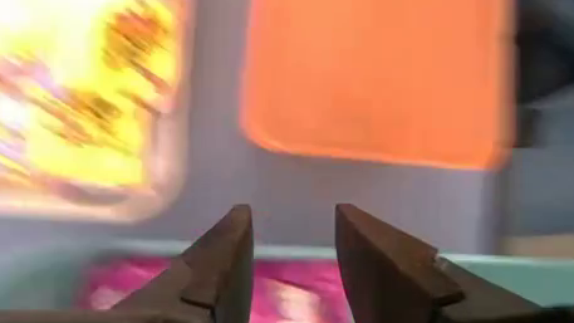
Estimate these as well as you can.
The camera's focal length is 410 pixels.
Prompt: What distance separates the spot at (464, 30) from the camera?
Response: Roughly 9.2 in from the viewpoint.

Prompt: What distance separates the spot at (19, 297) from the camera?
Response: Roughly 8.3 in from the viewpoint.

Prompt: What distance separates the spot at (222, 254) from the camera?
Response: Roughly 2.9 in from the viewpoint.

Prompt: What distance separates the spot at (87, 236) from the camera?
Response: Roughly 8.7 in from the viewpoint.

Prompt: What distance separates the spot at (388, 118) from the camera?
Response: Roughly 10.7 in from the viewpoint.

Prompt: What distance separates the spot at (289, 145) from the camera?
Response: Roughly 7.4 in from the viewpoint.

